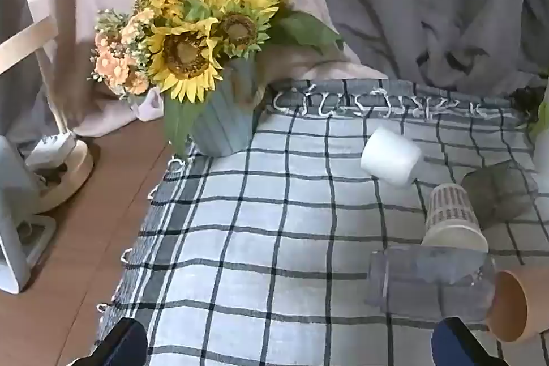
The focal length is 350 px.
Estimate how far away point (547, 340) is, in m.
0.28
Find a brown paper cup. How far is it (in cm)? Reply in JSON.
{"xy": [540, 299], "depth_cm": 24.6}
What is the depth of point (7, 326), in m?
0.34
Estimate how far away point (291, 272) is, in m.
0.37
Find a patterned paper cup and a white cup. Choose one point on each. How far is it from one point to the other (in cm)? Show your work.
Patterned paper cup: at (452, 214), depth ≈ 32.5 cm
White cup: at (393, 157), depth ≈ 41.3 cm
Offset across the image ≈ 8.0 cm
Depth offset = 41.3 − 32.5 = 8.8 cm
Total distance = √(offset across the image² + depth offset²) = √(8.0² + 8.8²) = 11.9 cm
